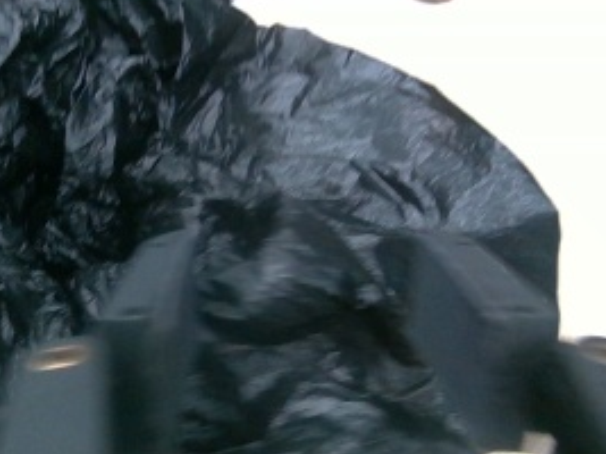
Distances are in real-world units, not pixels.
measured distance point (98, 7) to point (17, 89) ... 6.0 cm
nearest pick (point (593, 450), point (262, 289)) ... point (593, 450)
viewer distance to point (7, 39) ... 17.8 cm
